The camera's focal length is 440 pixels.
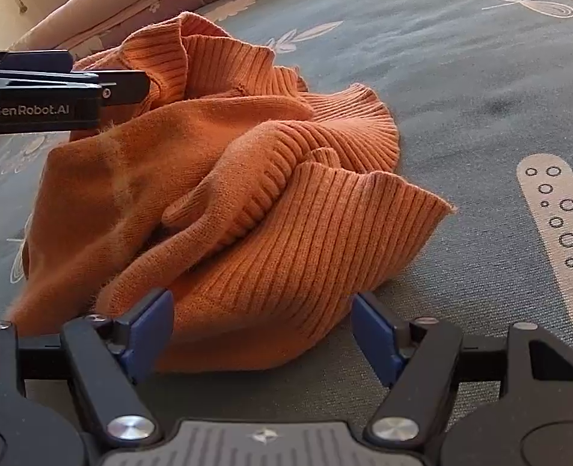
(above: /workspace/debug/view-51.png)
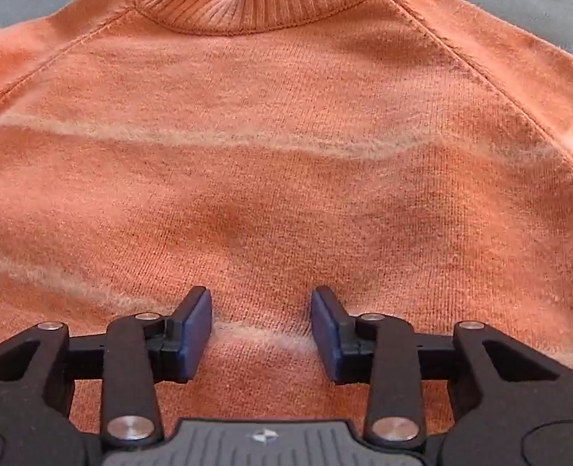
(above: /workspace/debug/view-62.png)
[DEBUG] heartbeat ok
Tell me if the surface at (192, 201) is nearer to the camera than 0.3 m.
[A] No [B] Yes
B
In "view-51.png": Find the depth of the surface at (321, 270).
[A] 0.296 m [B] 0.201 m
B
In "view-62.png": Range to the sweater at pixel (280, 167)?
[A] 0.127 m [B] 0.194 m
B
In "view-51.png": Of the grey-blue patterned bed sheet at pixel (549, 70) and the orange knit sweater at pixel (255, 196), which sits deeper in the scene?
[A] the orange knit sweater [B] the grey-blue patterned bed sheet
B
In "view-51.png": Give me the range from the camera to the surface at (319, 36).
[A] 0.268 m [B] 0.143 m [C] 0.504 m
C
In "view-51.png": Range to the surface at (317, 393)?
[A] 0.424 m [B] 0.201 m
B
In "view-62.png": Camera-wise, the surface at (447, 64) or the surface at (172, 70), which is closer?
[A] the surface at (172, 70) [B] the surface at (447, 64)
B
